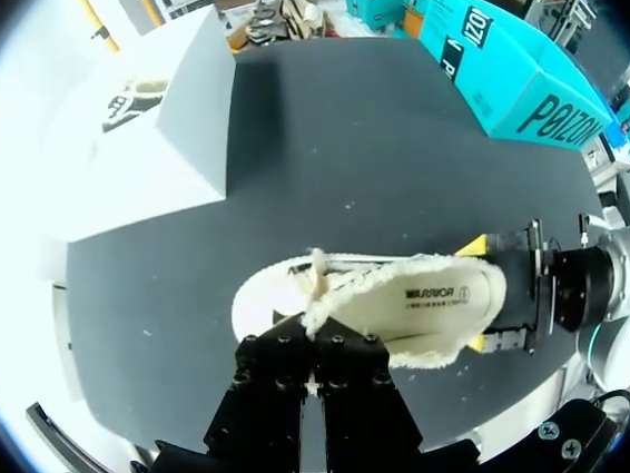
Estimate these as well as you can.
Input: Depth reading at point (171, 67)?
Output: 267 mm
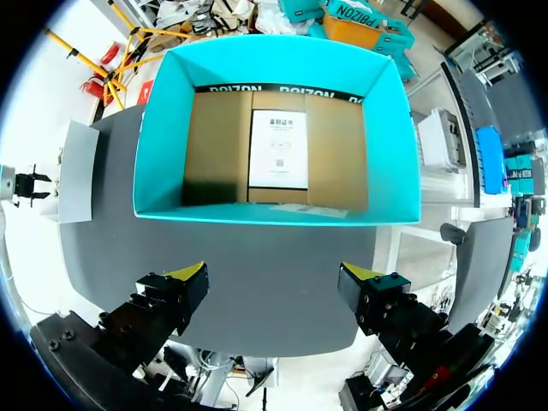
Input: Depth reading at the teal shoebox @ (163, 128)?
Output: 246 mm
